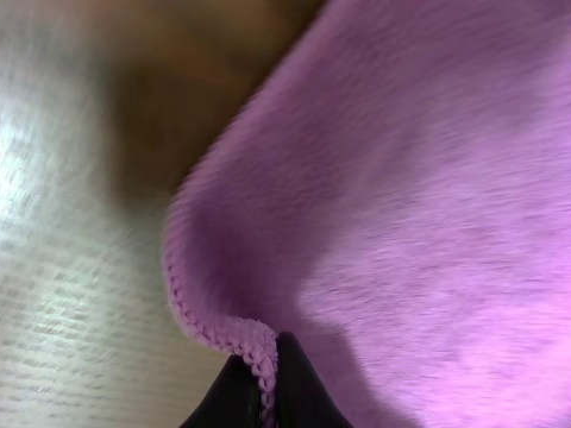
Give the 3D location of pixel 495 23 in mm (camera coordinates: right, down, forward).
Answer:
(51, -47, 97)

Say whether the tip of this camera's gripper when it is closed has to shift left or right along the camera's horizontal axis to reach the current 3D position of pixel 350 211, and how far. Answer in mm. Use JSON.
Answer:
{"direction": "right", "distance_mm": 24}

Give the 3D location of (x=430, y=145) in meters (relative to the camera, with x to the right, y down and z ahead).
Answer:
(0.039, -0.019, 0.108)

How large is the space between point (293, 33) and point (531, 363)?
0.169m

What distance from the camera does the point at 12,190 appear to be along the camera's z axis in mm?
80

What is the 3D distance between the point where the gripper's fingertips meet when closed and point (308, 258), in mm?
30

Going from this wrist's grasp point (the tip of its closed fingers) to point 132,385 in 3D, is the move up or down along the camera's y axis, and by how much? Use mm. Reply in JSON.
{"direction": "down", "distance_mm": 19}

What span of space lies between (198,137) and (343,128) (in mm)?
36

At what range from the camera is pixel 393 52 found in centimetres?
9.4

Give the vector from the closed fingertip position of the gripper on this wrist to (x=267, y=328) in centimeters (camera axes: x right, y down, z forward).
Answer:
(0.1, -0.1, 1.4)

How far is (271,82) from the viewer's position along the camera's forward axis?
8.7 cm

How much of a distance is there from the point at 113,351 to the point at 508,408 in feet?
0.570

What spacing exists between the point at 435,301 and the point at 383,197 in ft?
0.161

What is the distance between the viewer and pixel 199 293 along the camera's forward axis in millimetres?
102

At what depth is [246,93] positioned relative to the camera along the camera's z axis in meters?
0.086

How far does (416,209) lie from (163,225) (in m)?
0.072

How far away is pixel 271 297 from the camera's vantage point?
114mm

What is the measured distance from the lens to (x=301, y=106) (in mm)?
92

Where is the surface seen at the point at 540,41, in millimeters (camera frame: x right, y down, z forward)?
(66, -45, 103)

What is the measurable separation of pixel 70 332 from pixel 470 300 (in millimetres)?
130

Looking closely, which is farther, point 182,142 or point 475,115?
point 475,115

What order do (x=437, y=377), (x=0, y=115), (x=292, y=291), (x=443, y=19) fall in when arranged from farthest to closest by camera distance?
1. (x=437, y=377)
2. (x=292, y=291)
3. (x=443, y=19)
4. (x=0, y=115)

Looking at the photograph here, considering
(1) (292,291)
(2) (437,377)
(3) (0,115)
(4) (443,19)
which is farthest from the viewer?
(2) (437,377)

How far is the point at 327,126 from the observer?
0.317 ft

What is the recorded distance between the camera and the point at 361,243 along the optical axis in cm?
11.6

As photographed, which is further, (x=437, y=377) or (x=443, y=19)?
(x=437, y=377)

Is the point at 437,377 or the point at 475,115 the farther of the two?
the point at 437,377
